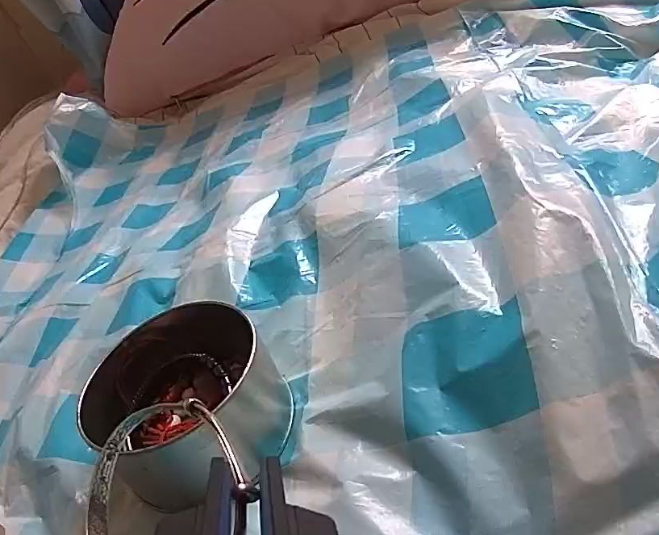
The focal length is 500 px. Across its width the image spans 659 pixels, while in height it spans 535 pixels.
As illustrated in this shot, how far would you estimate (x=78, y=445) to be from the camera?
0.248 meters

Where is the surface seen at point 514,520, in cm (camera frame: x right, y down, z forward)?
(6.6, 8.2, 14.5)

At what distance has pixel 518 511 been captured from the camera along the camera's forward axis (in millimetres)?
146

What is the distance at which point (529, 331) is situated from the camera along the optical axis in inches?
7.25

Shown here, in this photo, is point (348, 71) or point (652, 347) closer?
point (652, 347)

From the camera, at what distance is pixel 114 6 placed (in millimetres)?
876

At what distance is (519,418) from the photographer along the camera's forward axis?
0.545 ft

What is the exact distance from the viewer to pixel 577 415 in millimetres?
152

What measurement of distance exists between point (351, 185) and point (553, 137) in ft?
0.485

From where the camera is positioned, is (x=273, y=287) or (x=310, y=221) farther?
(x=310, y=221)

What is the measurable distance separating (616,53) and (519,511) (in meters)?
0.460

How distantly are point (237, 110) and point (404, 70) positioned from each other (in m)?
0.309

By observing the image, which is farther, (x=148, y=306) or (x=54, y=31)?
(x=54, y=31)

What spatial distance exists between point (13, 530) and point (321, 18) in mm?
843

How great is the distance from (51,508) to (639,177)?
0.370m

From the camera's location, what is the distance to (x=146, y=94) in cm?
87.0

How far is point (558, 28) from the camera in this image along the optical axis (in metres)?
0.476

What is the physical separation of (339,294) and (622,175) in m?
0.176

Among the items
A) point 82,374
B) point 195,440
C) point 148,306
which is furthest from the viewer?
point 148,306

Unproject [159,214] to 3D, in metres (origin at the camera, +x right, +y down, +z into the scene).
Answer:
(-0.195, -0.066, 0.553)

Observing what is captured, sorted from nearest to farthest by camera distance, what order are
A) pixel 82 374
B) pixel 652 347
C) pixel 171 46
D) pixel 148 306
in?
pixel 652 347 → pixel 82 374 → pixel 148 306 → pixel 171 46

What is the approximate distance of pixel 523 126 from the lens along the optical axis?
0.306 m

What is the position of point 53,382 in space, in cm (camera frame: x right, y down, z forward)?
(-19.4, 7.7, 30.5)
